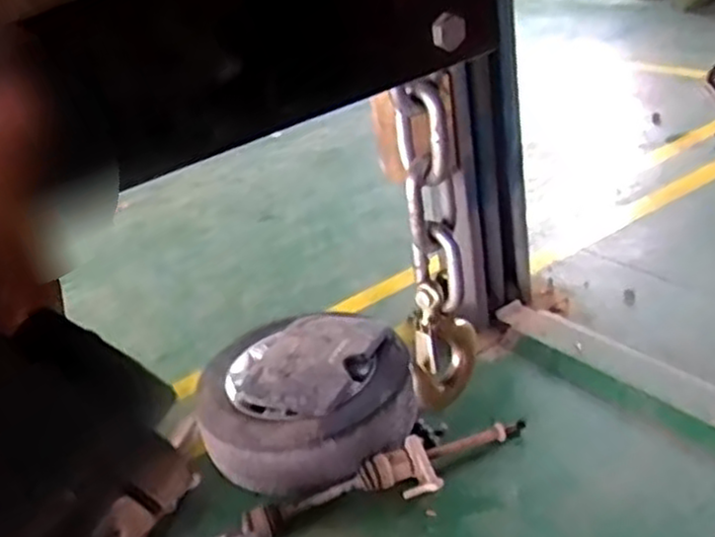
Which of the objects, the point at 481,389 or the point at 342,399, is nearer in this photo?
the point at 342,399

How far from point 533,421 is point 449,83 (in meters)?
1.035

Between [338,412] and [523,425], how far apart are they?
0.581 m

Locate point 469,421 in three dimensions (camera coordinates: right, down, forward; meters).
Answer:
(0.346, 0.471, 2.328)

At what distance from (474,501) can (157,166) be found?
5.981ft

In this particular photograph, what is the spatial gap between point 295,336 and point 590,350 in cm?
96.8

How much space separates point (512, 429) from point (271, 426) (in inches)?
27.71

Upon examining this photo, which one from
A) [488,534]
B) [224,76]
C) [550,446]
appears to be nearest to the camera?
[224,76]

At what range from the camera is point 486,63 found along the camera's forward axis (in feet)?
7.382

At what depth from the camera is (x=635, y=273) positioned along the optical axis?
108.95 inches

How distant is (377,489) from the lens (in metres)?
2.063

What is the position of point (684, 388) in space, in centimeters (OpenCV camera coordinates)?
(98.5, 36.1, 226.8)

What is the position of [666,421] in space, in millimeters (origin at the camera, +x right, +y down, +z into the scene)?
(918, 457, 2241)

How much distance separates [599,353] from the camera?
2.460 m

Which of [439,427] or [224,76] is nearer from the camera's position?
[224,76]

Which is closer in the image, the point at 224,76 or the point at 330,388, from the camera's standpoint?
the point at 224,76

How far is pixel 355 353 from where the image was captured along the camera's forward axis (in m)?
2.194

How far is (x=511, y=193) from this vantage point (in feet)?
8.383

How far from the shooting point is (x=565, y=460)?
2.159 metres

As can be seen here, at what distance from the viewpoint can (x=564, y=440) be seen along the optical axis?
223.8cm

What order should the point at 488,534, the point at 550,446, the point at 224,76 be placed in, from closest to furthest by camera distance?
the point at 224,76 → the point at 488,534 → the point at 550,446

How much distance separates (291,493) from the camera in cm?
209.1

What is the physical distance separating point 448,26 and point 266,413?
1812 mm
